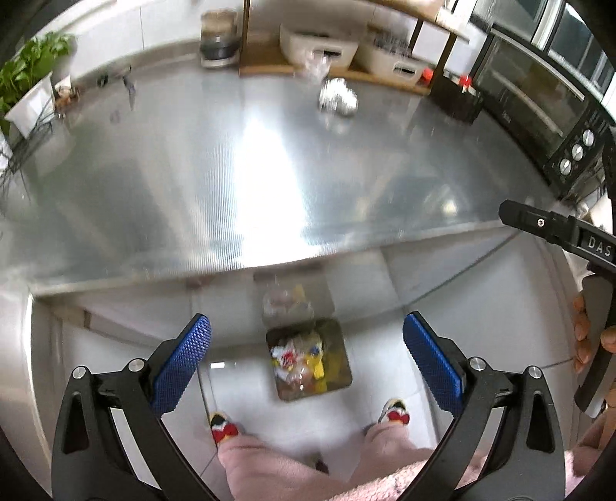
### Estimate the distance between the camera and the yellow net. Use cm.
Not in this picture

### Where in the image do you see a square trash bin, and how far from the camera (in cm)?
x=344, y=362, 56.4 centimeters

### Where in the image can you see the crumpled foil ball?
x=339, y=101

### What is the depth value of the spot at pixel x=169, y=79? Use cm.
Approximately 30.7 centimeters

### whether the spot at pixel x=479, y=150 is farther from the viewer than the spot at pixel x=452, y=303
No

